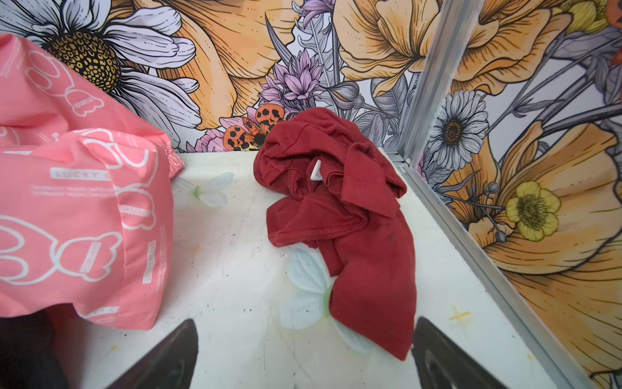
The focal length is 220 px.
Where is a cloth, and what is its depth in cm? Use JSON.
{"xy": [340, 214], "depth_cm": 23.2}
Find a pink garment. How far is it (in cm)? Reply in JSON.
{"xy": [89, 164], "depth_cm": 12.2}
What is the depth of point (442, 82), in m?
0.376
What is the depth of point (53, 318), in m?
0.195
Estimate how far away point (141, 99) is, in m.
0.372
